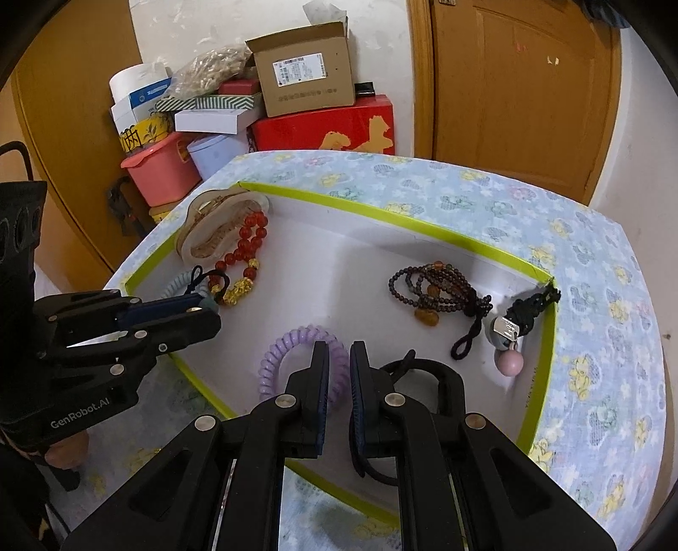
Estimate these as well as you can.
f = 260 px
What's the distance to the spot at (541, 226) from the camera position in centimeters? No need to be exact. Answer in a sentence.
Along the camera's viewing axis, the spot at (541, 226) is 19 centimeters out.
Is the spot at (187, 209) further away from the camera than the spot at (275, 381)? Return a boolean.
True
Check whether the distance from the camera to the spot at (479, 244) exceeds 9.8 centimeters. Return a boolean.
True
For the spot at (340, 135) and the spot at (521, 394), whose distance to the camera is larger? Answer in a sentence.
Measured from the camera, the farther of the spot at (340, 135) and the spot at (521, 394) is the spot at (340, 135).
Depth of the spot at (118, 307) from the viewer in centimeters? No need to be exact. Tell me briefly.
The scene depth at the spot at (118, 307) is 12 centimeters.
